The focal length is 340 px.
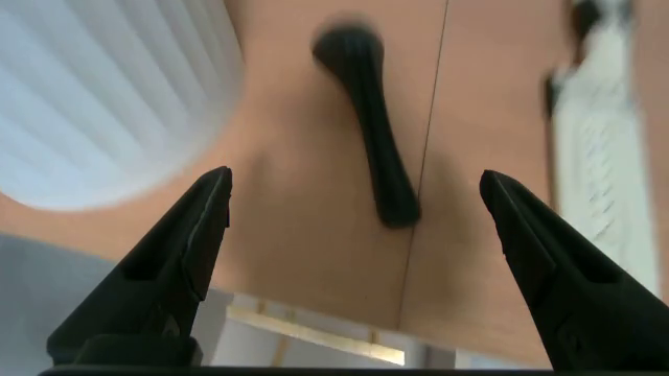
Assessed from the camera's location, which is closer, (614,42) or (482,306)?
(482,306)

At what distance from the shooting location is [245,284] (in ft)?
0.556

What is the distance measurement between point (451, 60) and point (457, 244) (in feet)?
0.449

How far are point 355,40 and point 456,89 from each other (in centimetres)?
7.6

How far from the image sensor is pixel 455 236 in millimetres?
179

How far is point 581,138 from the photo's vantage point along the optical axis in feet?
0.641

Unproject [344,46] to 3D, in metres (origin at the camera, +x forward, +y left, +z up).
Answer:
(0.202, -0.007, 0.083)

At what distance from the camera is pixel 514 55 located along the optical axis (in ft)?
0.801

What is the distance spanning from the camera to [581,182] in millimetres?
184

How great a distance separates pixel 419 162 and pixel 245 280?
11.6cm

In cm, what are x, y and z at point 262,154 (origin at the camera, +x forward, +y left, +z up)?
(19.8, 4.0, 1.9)

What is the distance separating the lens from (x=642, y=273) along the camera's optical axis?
16.0 centimetres

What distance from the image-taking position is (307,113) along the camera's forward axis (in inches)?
8.21

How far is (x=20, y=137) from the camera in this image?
12.7 centimetres

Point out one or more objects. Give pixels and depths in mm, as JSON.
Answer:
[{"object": "spoon", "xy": [371, 125], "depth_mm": 184}]

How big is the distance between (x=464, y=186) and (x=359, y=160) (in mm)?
61
